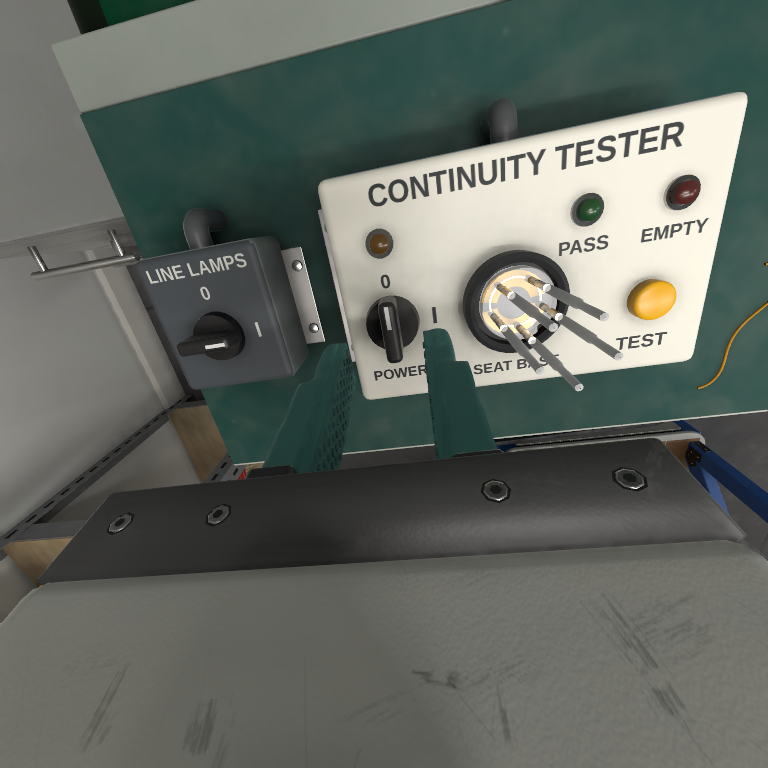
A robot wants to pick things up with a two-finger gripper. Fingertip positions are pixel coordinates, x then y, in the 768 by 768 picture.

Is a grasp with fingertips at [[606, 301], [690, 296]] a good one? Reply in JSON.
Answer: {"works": true}

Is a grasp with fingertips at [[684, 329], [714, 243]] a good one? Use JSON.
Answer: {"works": false, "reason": "misses"}

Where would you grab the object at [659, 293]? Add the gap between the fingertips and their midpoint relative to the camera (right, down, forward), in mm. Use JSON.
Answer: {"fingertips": [[624, 335], [673, 258]], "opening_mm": 43, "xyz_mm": [143, -46, 187]}

